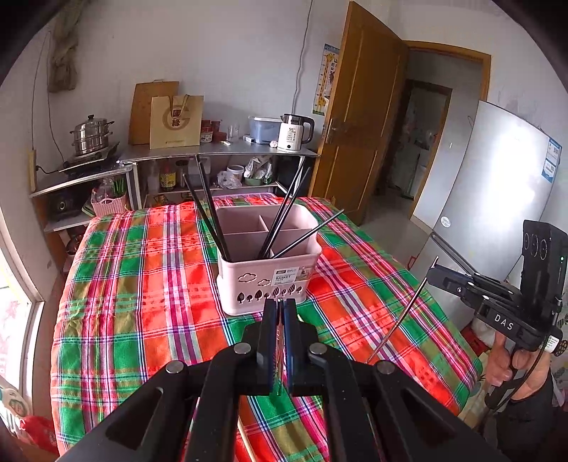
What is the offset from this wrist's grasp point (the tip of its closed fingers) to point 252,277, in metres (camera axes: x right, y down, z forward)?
(-0.040, 0.005, 0.169)

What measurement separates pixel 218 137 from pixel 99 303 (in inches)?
52.69

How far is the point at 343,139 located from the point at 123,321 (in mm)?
1568

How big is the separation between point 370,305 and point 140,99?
162.5 cm

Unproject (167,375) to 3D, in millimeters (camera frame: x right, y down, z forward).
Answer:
(-41, 45, 61)

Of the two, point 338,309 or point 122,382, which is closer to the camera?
point 122,382

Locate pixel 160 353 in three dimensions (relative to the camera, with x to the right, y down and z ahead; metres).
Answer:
(-0.170, 0.148, 0.247)

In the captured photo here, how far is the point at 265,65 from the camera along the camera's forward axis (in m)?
1.170

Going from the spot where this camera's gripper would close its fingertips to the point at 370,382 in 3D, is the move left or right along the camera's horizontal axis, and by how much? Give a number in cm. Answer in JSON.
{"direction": "right", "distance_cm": 3.3}

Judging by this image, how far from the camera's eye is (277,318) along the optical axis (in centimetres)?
10.6

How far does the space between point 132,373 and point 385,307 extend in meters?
0.450

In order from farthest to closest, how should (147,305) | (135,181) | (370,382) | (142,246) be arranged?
(135,181)
(142,246)
(147,305)
(370,382)

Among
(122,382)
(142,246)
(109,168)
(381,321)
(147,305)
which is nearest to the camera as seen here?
(122,382)

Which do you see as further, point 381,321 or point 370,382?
point 381,321

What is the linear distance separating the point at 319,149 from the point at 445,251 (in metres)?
1.007

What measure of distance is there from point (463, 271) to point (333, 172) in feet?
3.640

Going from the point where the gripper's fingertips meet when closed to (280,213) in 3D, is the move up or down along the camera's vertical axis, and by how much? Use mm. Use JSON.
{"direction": "up", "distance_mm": 84}

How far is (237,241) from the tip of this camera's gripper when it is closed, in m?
0.190

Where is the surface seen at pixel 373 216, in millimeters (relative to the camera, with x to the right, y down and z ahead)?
(1119, -385, 2460)

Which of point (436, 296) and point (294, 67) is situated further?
point (294, 67)

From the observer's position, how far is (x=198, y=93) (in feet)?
3.706

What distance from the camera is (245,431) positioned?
0.192m

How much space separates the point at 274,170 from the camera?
1644 mm

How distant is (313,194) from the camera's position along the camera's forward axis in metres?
1.546

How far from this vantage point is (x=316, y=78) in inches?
53.93

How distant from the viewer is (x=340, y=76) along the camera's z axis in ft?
3.354

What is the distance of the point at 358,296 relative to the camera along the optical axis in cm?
40.2
